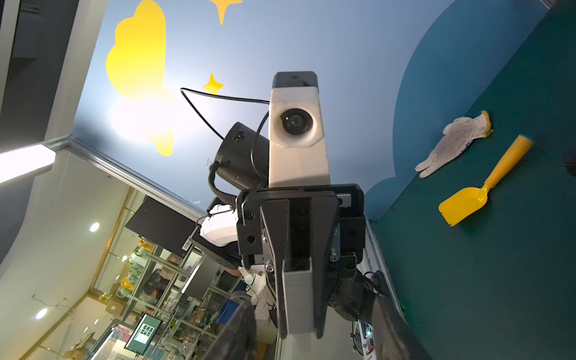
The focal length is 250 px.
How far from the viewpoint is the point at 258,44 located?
0.667 metres

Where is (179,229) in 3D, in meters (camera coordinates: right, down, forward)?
(-0.395, 0.167, 0.972)

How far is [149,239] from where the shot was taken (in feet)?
3.155

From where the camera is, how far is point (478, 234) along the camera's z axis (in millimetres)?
433

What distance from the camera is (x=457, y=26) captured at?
1.956 ft

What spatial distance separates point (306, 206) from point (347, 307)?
1.362ft

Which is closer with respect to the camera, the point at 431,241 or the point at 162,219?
the point at 431,241

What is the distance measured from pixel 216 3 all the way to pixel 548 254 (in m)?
0.821

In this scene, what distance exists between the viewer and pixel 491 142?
501mm

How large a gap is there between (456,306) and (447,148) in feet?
1.205

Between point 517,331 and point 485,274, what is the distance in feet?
0.281

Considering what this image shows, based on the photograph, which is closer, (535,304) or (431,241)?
(535,304)

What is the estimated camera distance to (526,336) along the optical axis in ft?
1.009

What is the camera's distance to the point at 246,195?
206mm

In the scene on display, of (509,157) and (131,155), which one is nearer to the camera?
(509,157)

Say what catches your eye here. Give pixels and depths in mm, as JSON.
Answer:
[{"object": "yellow scoop", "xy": [481, 193], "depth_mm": 452}]

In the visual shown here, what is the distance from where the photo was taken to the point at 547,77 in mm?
445

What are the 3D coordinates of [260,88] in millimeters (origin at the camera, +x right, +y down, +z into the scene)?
(-74, -246, 710)
